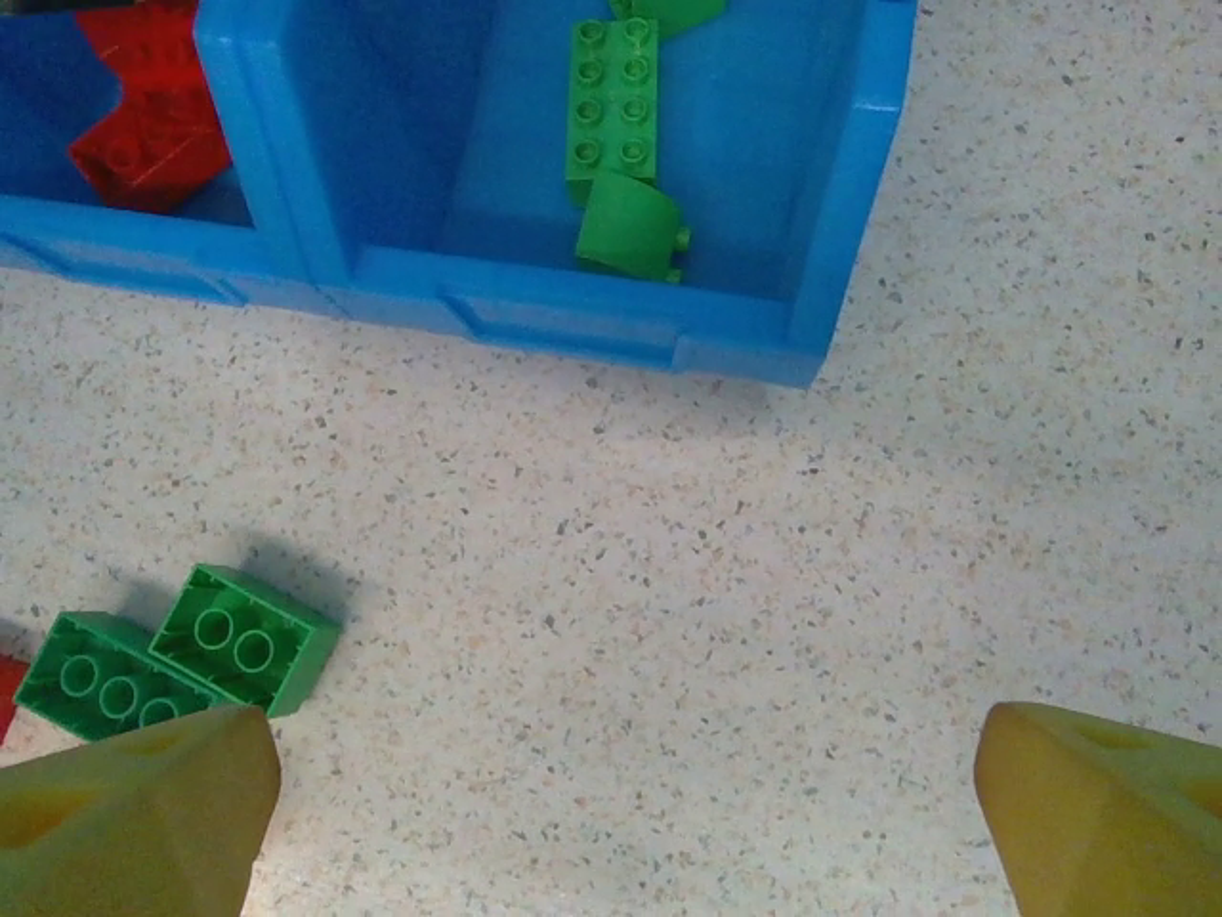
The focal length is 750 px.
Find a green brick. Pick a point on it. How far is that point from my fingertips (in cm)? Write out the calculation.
Where the fingertips would meet: at (624, 743), depth ≈ 9.3 cm
Green brick: at (239, 635), depth ≈ 24.0 cm
Ahead = object depth - fingertip depth = 24.0 - 9.3 = 14.7 cm
Right of the fingertips ≈ -12.3 cm
Down from the fingertips ≈ 2.0 cm
Distance = sqrt(ahead^2 + right^2 + down^2) = sqrt(14.7^2 + (-12.3)^2 + 2.0^2) = 19.3 cm
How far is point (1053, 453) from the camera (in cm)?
24.7
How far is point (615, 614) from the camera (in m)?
0.25
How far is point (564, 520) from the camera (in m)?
0.26
